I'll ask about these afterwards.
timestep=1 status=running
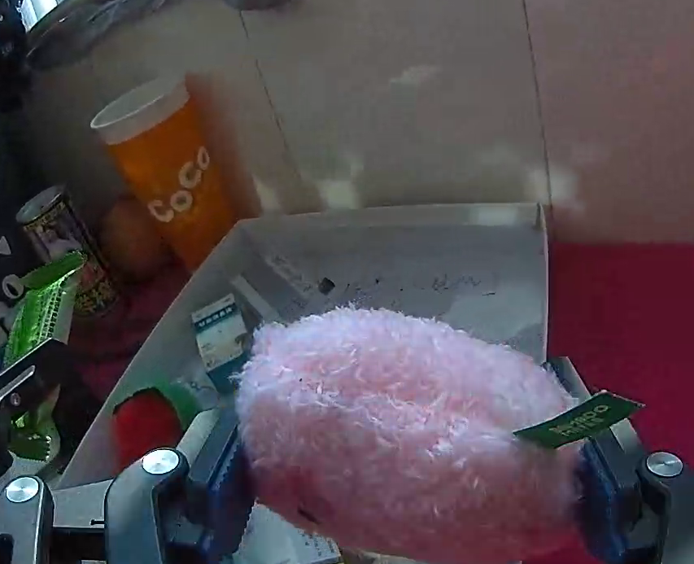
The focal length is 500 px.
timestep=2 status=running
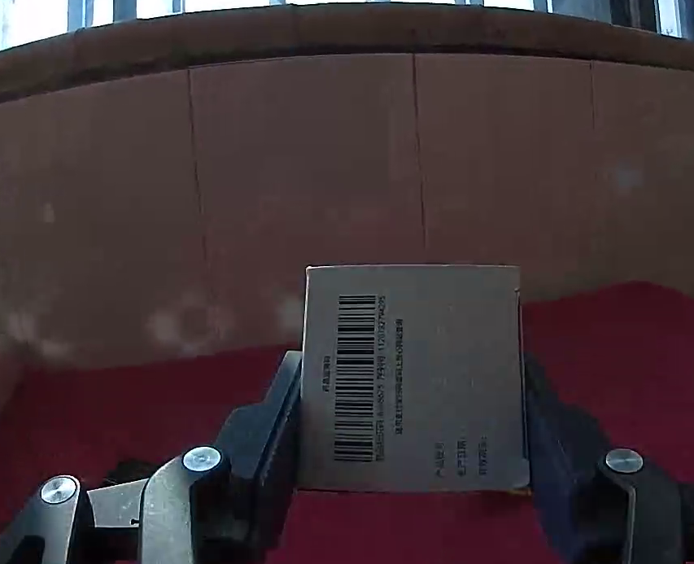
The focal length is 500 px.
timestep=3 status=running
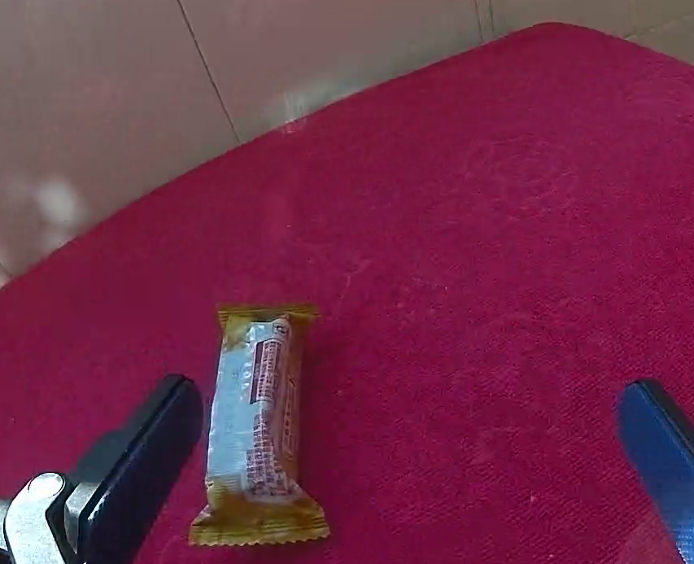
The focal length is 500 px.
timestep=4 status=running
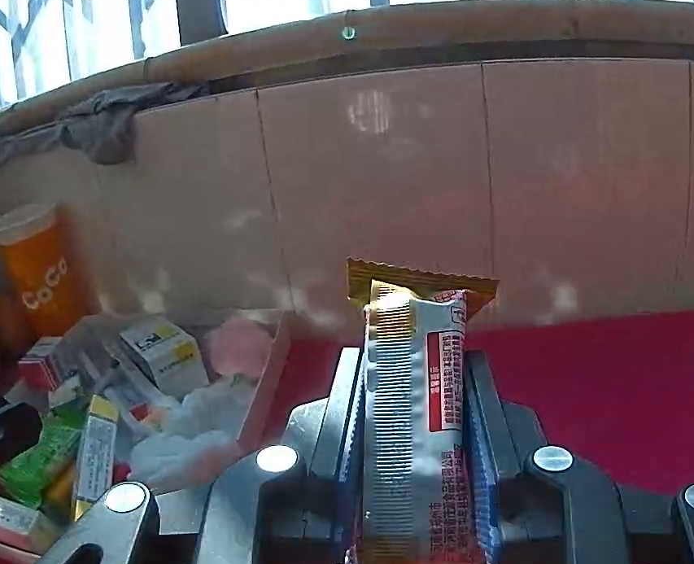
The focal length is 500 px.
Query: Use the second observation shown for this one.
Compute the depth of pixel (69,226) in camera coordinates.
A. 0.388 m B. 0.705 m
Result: A
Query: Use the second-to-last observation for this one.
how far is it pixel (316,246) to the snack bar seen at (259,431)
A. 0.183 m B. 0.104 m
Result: B
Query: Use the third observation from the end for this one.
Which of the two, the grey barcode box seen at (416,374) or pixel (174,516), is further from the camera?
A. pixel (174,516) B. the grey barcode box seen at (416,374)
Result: B
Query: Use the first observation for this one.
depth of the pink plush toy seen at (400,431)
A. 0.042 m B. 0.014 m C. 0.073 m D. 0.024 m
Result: C
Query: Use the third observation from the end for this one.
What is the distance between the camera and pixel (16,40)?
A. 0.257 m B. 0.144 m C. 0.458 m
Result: C
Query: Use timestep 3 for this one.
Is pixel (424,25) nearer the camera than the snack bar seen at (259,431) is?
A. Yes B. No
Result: B
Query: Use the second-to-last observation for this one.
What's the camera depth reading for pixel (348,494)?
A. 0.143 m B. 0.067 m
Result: A
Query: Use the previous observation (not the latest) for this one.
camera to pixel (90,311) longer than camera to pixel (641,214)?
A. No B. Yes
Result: B
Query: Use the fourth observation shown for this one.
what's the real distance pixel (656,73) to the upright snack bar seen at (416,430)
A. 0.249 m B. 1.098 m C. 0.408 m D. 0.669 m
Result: C
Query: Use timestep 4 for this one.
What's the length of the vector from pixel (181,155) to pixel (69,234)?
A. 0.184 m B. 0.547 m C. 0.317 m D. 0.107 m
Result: A
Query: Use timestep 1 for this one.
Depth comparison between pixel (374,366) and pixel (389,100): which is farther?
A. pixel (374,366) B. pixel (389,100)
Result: B
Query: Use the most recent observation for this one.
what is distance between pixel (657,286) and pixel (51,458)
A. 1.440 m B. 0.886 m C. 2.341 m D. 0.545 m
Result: D
